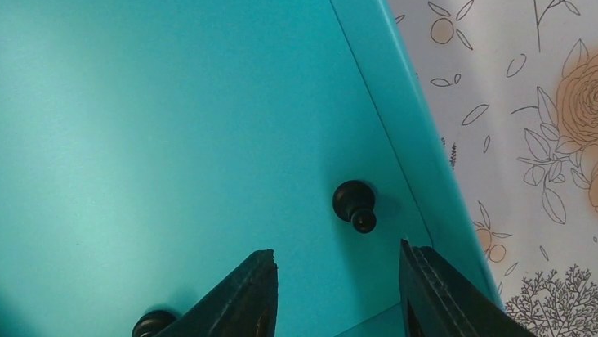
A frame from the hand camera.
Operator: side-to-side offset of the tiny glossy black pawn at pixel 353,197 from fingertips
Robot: Right by 0.1 in.
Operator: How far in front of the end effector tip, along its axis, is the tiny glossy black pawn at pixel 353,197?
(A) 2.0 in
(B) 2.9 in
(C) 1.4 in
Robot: (C)
